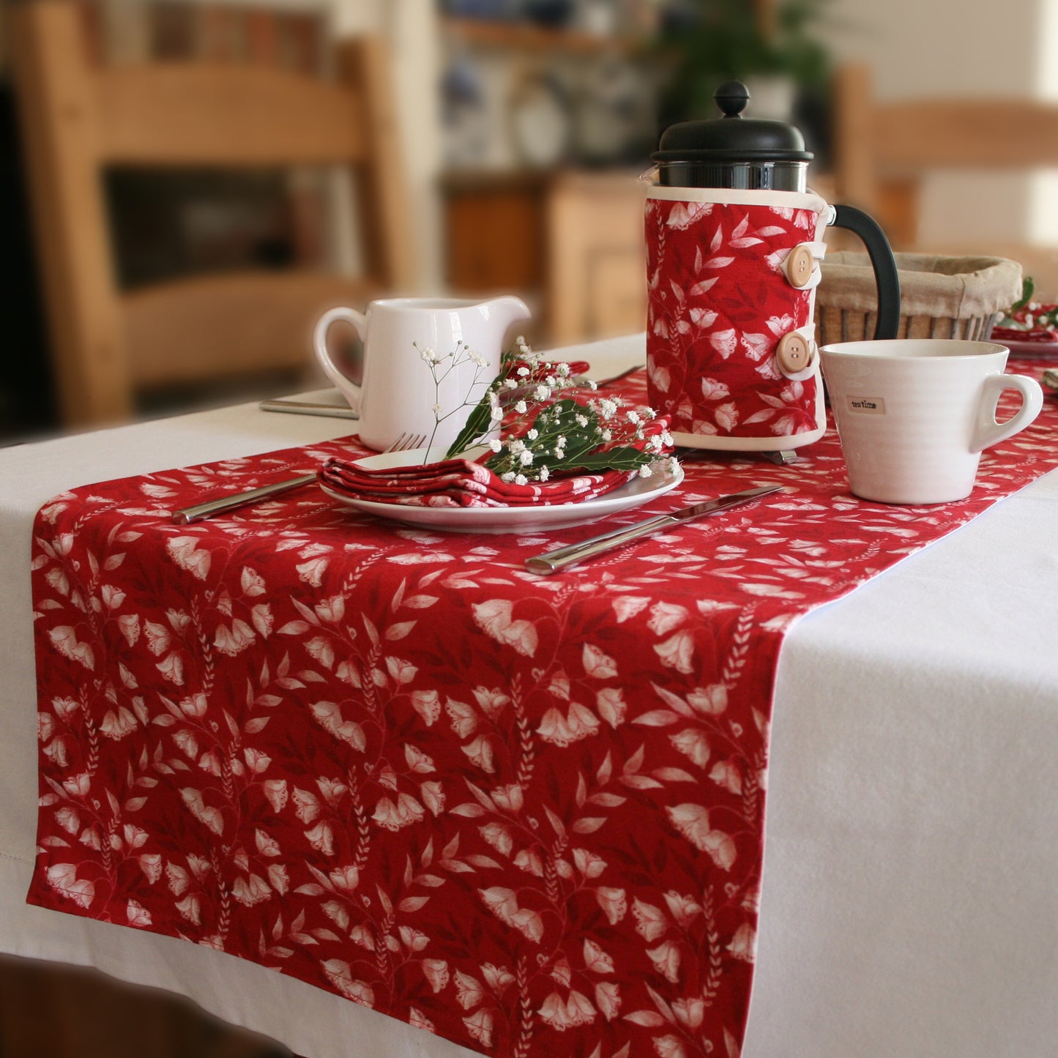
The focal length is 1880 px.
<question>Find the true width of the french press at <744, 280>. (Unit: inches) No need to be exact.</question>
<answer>7 inches</answer>
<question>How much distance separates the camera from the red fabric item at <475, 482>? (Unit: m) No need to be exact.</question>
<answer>1.05 metres</answer>
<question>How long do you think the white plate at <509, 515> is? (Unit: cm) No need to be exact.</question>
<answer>20 centimetres</answer>
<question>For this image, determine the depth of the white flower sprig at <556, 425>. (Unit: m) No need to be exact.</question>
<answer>1.14 metres</answer>
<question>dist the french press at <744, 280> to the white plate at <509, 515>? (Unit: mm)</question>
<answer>298 millimetres</answer>
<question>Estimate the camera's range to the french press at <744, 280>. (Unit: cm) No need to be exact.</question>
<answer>125 centimetres</answer>
